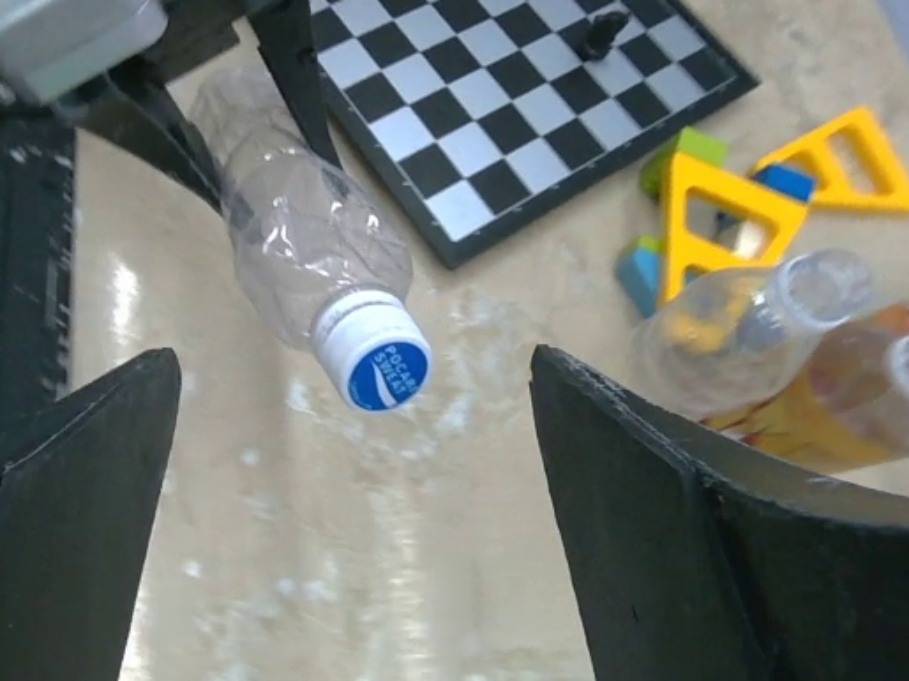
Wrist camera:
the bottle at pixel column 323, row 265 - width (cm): 5.7
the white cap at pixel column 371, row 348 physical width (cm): 2.9
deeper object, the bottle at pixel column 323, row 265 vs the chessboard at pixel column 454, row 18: chessboard
